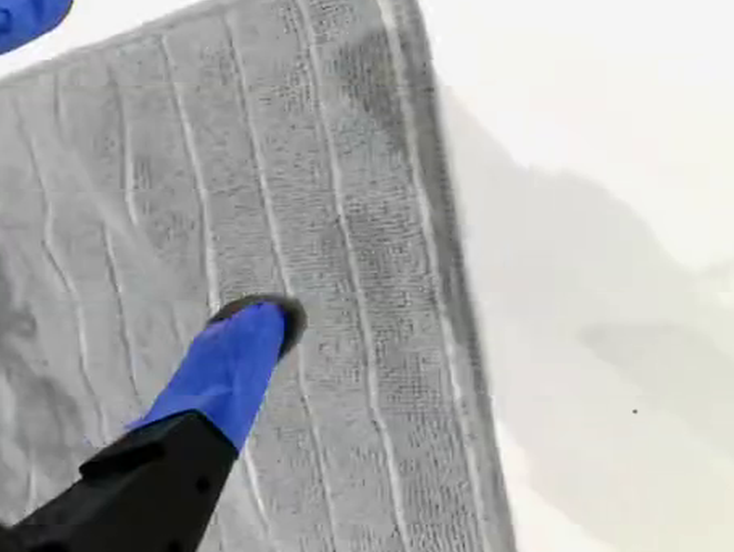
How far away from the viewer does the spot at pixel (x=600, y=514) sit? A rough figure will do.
Approximately 18 cm.
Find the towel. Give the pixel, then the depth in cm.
(x=289, y=175), 21 cm
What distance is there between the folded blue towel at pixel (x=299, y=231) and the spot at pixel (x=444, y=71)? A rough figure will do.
There isn't a folded blue towel in this view.
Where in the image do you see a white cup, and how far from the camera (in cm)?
I can't tell, because I don't see any white cup.
